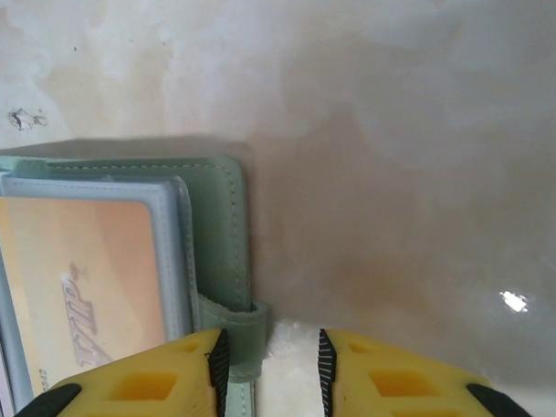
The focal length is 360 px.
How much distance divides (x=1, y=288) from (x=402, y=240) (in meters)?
0.122

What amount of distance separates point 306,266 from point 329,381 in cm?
2.9

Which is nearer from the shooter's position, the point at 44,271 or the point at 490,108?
the point at 490,108

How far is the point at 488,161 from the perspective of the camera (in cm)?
8.1

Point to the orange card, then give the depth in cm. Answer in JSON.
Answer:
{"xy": [81, 280], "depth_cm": 9.7}

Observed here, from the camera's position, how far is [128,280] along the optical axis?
0.092 meters

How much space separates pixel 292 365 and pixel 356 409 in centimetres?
4.8

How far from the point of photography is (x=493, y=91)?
0.254 feet

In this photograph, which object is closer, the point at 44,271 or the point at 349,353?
the point at 349,353

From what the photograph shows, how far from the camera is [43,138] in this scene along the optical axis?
0.109 meters

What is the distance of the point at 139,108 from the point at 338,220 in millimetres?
63

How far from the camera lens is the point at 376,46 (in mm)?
81

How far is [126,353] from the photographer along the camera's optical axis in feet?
0.323

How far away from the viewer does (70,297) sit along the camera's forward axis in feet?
0.326

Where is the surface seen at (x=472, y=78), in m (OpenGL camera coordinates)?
(0.042, 0.028, -0.078)

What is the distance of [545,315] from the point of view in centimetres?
8.5

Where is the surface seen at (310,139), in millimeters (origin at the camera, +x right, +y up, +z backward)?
(8, 17, -89)
